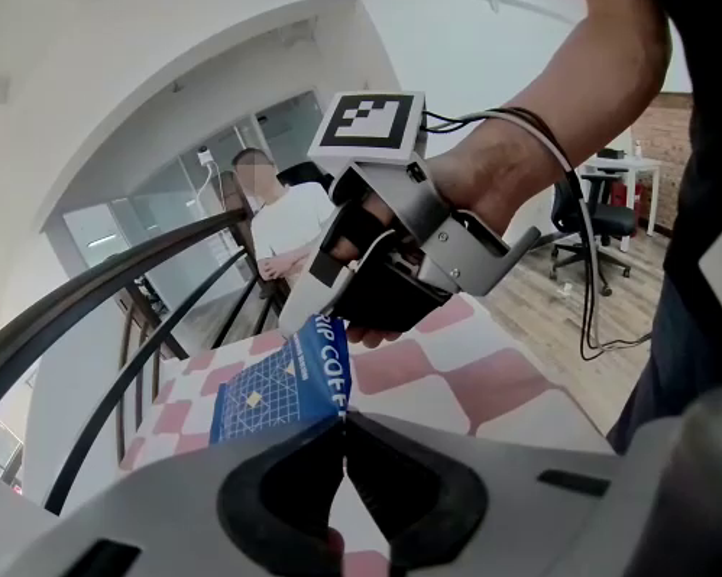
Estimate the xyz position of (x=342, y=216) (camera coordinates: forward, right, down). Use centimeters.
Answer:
(12.9, -1.1, -4.4)

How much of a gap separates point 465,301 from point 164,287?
14.659ft

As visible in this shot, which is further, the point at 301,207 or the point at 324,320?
the point at 301,207

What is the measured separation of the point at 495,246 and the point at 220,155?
3.880 meters

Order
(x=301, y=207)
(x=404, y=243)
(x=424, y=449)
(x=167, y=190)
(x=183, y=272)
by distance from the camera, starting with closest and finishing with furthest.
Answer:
(x=424, y=449)
(x=404, y=243)
(x=301, y=207)
(x=167, y=190)
(x=183, y=272)

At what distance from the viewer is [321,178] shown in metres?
1.125

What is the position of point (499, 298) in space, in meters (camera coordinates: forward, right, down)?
(1.347, 0.927, 0.058)

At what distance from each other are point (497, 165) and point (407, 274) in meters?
0.094

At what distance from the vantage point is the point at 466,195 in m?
0.130

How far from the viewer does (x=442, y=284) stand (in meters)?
0.132

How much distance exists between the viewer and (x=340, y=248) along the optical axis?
13.5 centimetres

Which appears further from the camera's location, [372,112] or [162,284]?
[162,284]

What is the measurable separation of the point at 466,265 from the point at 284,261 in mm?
974

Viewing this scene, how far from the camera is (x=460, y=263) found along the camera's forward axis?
0.122 m

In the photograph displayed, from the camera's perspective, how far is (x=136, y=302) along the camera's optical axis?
1419 mm

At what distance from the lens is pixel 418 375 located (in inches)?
8.77

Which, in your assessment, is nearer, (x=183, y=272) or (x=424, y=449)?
(x=424, y=449)

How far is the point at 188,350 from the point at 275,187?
2453 millimetres

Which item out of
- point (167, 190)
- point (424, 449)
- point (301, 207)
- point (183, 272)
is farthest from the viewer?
point (183, 272)

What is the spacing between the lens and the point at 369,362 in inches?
10.17

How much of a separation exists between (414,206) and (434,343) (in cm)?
19.0

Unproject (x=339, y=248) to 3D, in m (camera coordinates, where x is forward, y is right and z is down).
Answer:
(0.135, -0.013, -0.025)

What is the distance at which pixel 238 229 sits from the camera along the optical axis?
3.841 ft
